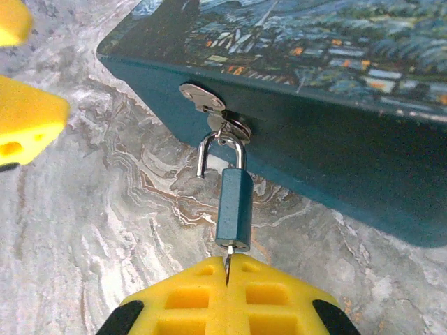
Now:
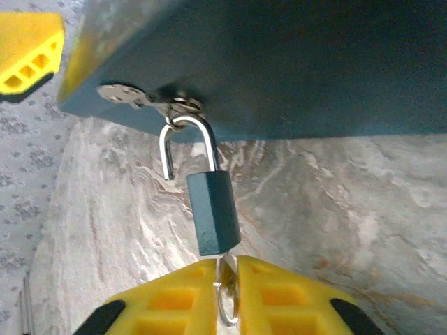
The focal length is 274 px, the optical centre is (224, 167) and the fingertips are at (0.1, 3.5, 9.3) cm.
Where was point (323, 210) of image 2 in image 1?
[342, 261]
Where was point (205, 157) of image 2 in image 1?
[218, 173]
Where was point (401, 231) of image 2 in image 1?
[411, 297]
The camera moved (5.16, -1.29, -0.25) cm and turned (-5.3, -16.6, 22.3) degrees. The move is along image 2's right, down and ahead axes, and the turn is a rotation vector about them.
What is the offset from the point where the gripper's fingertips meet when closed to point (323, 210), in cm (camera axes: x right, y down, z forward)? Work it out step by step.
Match in image 1: (342, 261)
Lens distortion: small
Without the rotation = (342, 261) rotated by (5.3, 16.6, -22.3) degrees = (477, 173)
Parallax in x = 477 - 323 = 154 px
Pixels from centre = 477 - 224 = 253 px
Depth = (focal length × move right - pixels from centre × move ahead) / parallax = (274 × 5.16 - 253 × (-0.25)) / 154 = (1413.84 - (-63.25)) / 154 = 1477.09 / 154 = 9.6 cm
Right of the camera = (x - centre x) × depth / focal length = (323 - 224) × 9.6 / 274 = 3.5 cm
Down from the camera = (y - centre y) × depth / focal length = (210 - 167) × 9.6 / 274 = 1.5 cm
From the fingertips = (right, down, depth) - fingertips = (3.5, 1.5, 9.6) - (0.1, 3.5, 9.3) = (3.4, -2.0, 0.3) cm
Between the fingers? maybe
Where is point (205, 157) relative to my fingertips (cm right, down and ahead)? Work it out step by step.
Match in image 1: (218, 173)
Lens distortion: small
Without the rotation = (218, 173) rotated by (5.3, 16.6, -22.3) degrees = (295, 134)
Parallax in x = 295 - 205 = 90 px
Pixels from centre = 295 - 224 = 71 px
Depth = (focal length × move right - pixels from centre × move ahead) / parallax = (274 × 5.16 - 71 × (-0.25)) / 90 = (1413.84 - (-17.75)) / 90 = 1431.59 / 90 = 15.9 cm
Right of the camera = (x - centre x) × depth / focal length = (205 - 224) × 15.9 / 274 = -1.1 cm
Down from the camera = (y - centre y) × depth / focal length = (157 - 167) × 15.9 / 274 = -0.6 cm
From the fingertips = (right, down, depth) - fingertips = (-1.1, -0.6, 15.9) - (0.1, 3.5, 9.3) = (-1.2, -4.1, 6.6) cm
Between the fingers? no
